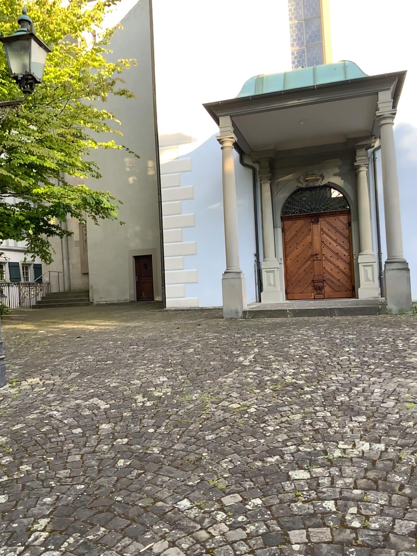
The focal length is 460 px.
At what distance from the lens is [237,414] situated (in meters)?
3.47

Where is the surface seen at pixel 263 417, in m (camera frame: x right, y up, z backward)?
(0.40, -1.06, -3.37)

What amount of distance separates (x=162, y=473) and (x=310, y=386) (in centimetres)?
176

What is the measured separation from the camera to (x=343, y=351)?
4.96 m

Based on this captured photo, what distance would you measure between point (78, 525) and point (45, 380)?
304 centimetres

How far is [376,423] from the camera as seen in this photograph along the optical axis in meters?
3.06

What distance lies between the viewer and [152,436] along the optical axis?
318cm

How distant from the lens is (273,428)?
3.14 metres

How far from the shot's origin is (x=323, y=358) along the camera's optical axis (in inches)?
189

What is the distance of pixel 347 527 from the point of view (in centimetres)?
199

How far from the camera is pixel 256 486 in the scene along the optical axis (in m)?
2.38

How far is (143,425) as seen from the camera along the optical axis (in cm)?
339

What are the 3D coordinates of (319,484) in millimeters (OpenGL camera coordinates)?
(567, -1079, -2350)

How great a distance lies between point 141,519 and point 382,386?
2.35 metres

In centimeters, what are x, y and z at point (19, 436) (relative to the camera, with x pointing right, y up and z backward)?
(-135, -118, -332)
